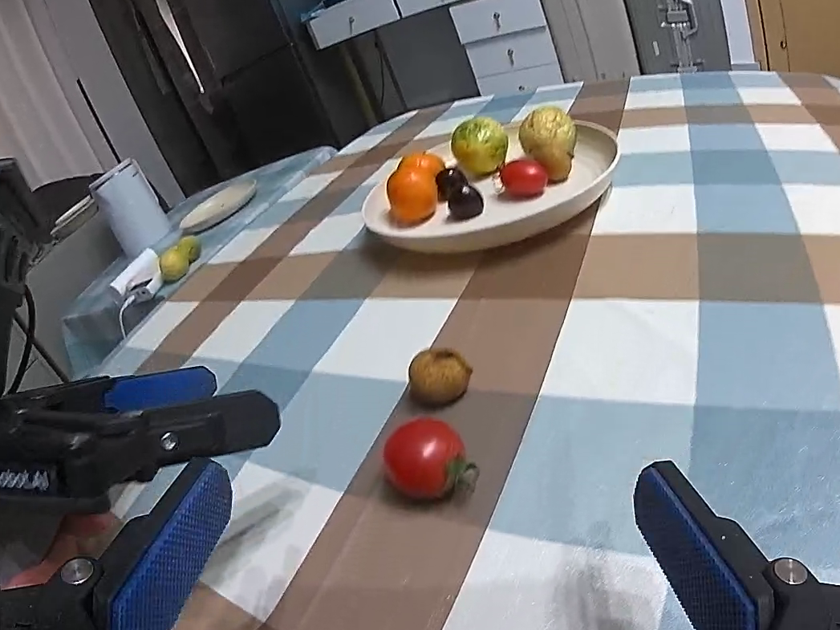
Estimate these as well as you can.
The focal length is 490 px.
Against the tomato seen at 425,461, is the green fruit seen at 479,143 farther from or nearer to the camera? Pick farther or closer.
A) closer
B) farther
B
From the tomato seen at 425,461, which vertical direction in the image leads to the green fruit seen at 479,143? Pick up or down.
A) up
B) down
A
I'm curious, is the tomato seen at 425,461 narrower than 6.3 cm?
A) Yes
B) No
A
